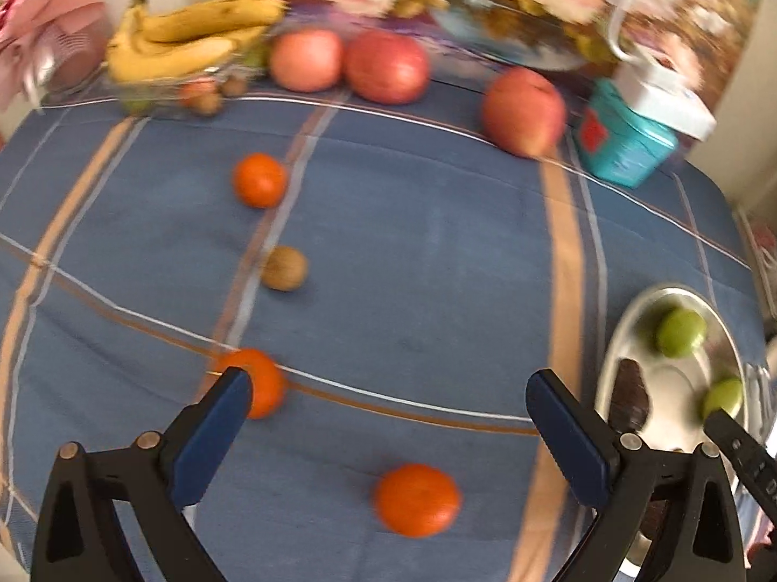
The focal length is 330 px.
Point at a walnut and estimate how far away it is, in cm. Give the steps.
Pixel: (284, 268)
Edge pixels: (278, 291), (293, 247)
Apparent span = sqrt((293 - 278)**2 + (291 - 247)**2) = 46 px
Real span ~ 2.6 cm
Distance = focal length * real span / apparent span = 330 * 2.6 / 46 = 18.7 cm
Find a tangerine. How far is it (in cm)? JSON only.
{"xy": [417, 501], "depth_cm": 12.3}
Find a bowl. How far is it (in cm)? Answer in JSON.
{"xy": [615, 346], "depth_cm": 16.2}
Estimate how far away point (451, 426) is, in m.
0.166
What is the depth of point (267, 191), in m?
0.200
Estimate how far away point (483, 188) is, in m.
0.236
